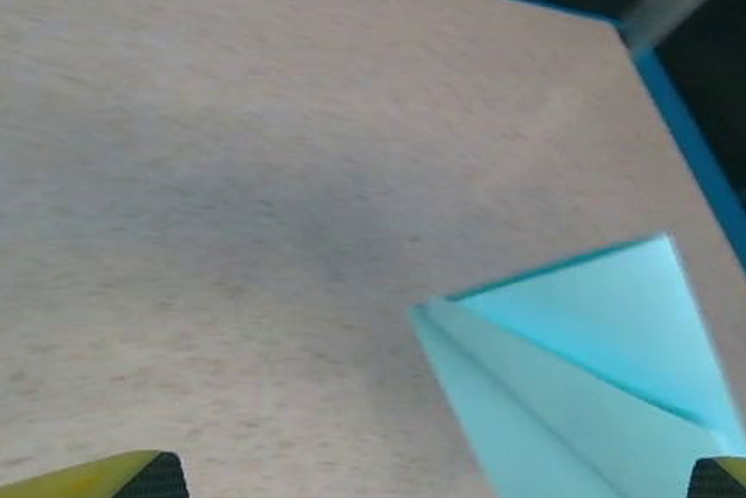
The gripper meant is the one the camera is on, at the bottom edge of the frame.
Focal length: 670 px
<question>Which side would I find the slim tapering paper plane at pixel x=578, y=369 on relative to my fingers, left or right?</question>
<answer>Going by the photo, right.</answer>
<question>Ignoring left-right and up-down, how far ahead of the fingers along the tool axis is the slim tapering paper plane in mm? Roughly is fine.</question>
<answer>Roughly 104 millimetres.</answer>
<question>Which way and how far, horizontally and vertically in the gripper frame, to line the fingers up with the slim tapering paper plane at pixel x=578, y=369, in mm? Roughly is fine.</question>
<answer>You'd move 44 millimetres to the right and 60 millimetres down.</answer>
